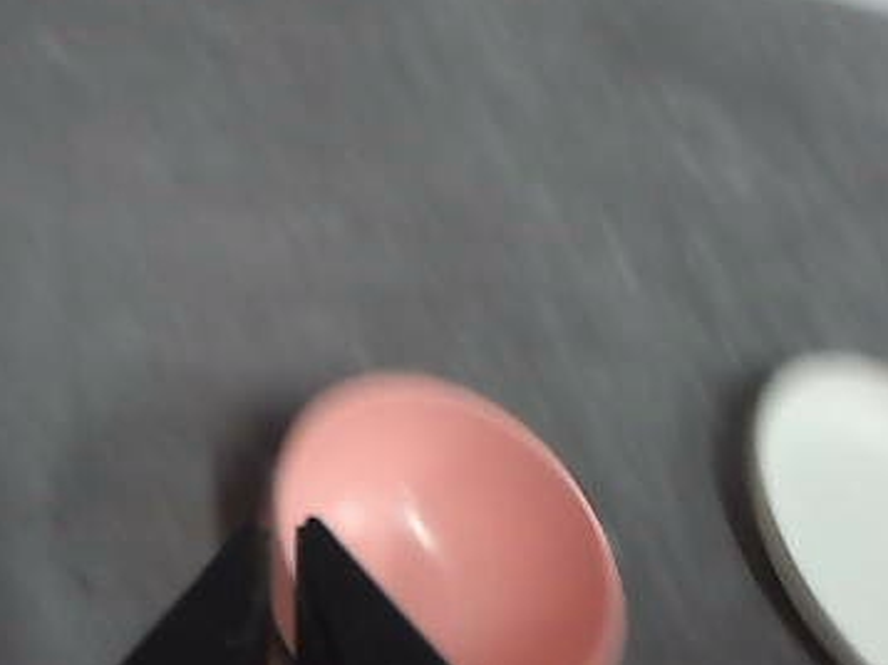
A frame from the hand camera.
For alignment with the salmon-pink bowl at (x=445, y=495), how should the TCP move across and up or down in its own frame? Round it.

It's 6 centimeters right and 14 centimeters down.

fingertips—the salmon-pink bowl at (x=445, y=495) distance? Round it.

Around 29 centimeters to the salmon-pink bowl at (x=445, y=495).

